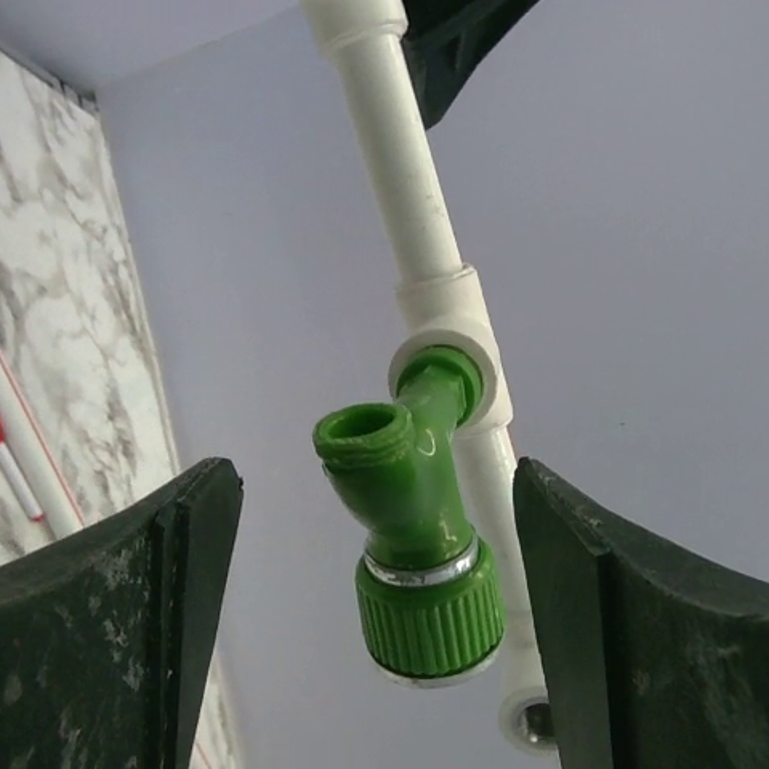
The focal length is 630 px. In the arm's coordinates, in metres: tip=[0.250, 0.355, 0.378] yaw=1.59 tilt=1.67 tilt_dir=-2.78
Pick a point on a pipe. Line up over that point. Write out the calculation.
Pipe: pixel (358, 32)
Where the gripper would land: (372, 471)
Gap right in the picture ~ -0.090 m
Gap up in the picture ~ 0.123 m
Picture right, in the arm's axes = (cos(yaw), sin(yaw)) = (cos(1.59), sin(1.59)) = (-0.019, 1.000)
Picture up, in the arm's axes = (-sin(yaw), cos(yaw)) = (-1.000, -0.019)
Move = gap right * picture right + gap up * picture up = -0.090 * (-0.019, 1.000) + 0.123 * (-1.000, -0.019) = (-0.121, -0.092) m
Target = tip + move = (0.250, 0.355) + (-0.121, -0.092) = (0.129, 0.263) m
Length of the move = sqrt((-0.121)**2 + (-0.092)**2) = 0.152 m
Lined up already (within 0.02 m)? 0.152 >= 0.02, so no
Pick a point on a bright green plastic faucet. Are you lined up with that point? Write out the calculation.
Bright green plastic faucet: pixel (430, 601)
Where the gripper would land: (372, 471)
Gap right in the picture ~ 0.030 m
Gap up in the picture ~ -0.016 m
Picture right, in the arm's axes = (cos(yaw), sin(yaw)) = (cos(1.59), sin(1.59)) = (-0.019, 1.000)
Picture up, in the arm's axes = (-sin(yaw), cos(yaw)) = (-1.000, -0.019)
Move = gap right * picture right + gap up * picture up = 0.030 * (-0.019, 1.000) + (-0.016) * (-1.000, -0.019) = (0.015, 0.030) m
Target = tip + move = (0.250, 0.355) + (0.015, 0.030) = (0.265, 0.385) m
Length of the move = sqrt(0.015**2 + 0.030**2) = 0.034 m
Lined up (within 0.02 m)? 0.034 >= 0.02, so no
